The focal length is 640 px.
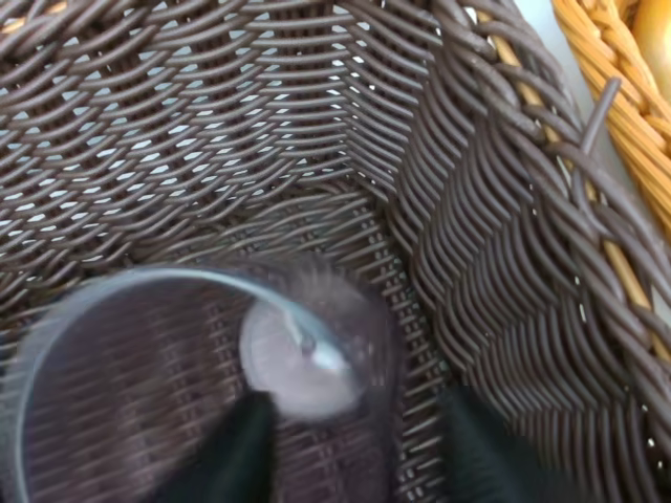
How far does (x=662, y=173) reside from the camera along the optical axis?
0.184m

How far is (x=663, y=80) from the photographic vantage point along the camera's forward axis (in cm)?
21.4

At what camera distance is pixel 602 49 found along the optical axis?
8.03 inches

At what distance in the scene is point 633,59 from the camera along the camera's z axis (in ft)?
0.655
